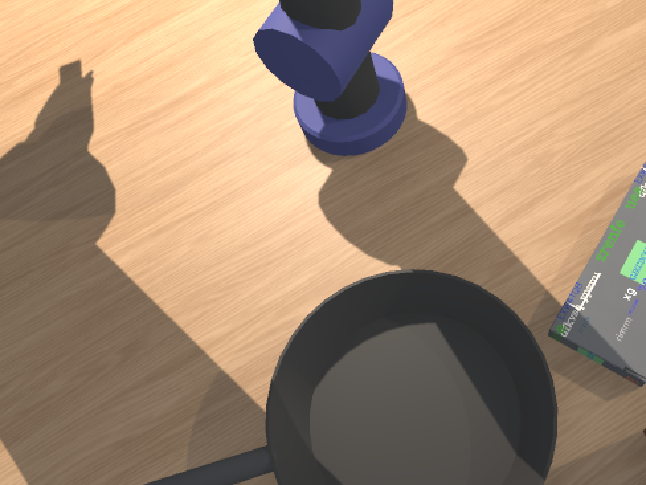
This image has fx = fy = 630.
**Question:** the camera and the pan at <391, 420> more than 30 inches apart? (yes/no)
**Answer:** No

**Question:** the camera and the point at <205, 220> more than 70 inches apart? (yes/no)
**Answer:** No

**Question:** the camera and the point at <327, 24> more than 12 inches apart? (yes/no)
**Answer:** Yes

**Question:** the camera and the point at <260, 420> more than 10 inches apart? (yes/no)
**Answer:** Yes

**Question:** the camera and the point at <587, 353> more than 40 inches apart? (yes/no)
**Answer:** No

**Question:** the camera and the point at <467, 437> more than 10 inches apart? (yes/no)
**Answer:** Yes

